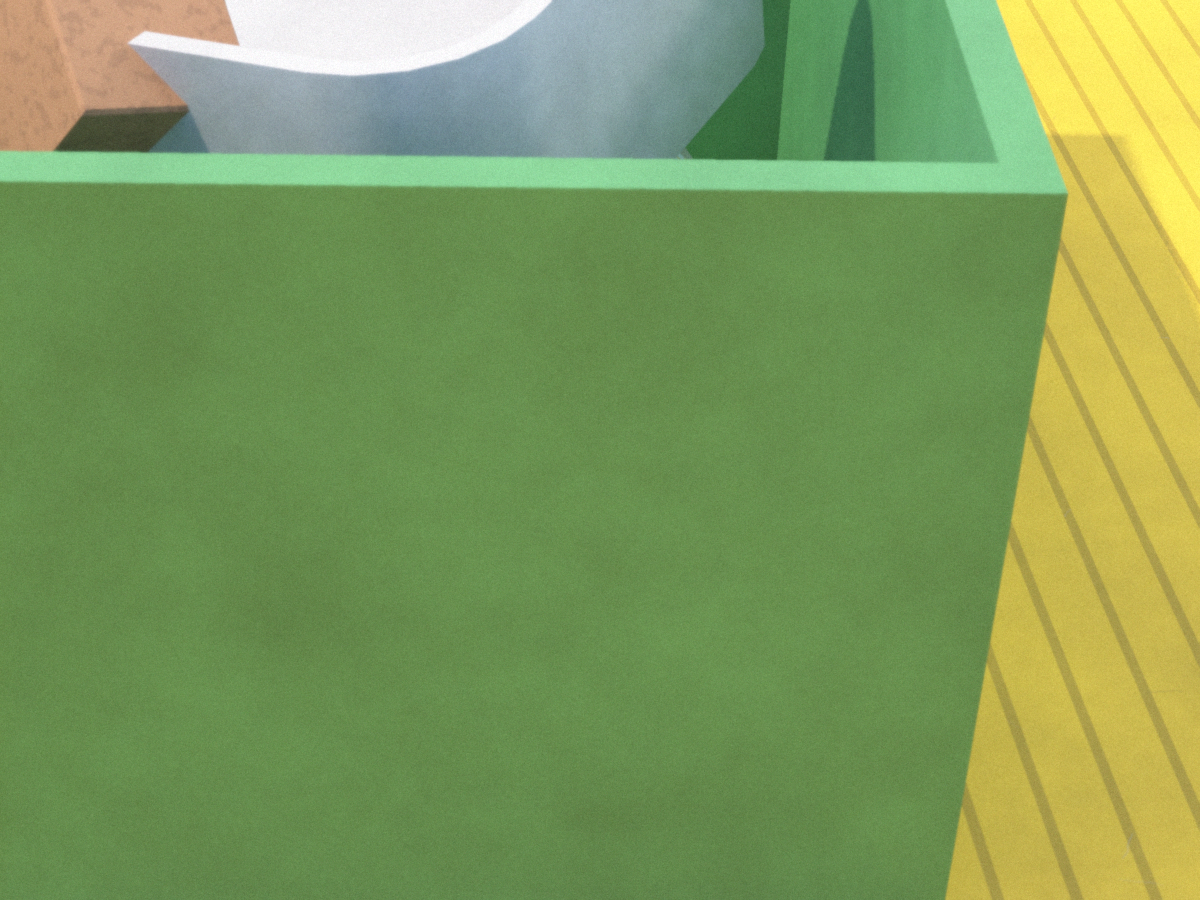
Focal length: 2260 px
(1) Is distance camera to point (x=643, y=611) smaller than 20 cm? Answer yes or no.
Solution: no
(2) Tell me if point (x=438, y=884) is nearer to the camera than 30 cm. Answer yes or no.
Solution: no
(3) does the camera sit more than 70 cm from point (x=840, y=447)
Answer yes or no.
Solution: no
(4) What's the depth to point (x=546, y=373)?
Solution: 37.9 cm
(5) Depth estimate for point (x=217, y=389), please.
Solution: 37.9 cm
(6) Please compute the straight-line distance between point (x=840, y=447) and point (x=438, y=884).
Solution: 13.1 cm
